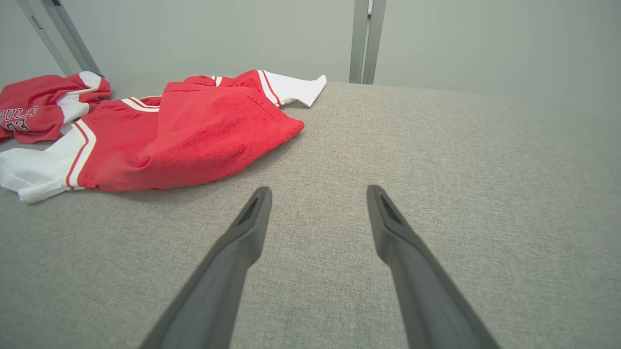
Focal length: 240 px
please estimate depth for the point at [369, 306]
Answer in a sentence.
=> Relative to the camera, the point at [369, 306] sits at a depth of 17.5 centimetres.
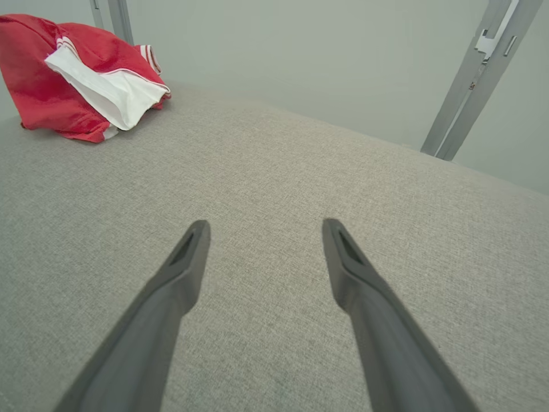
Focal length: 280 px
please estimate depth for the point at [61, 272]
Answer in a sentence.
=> Relative to the camera, the point at [61, 272] sits at a depth of 21.0 centimetres.
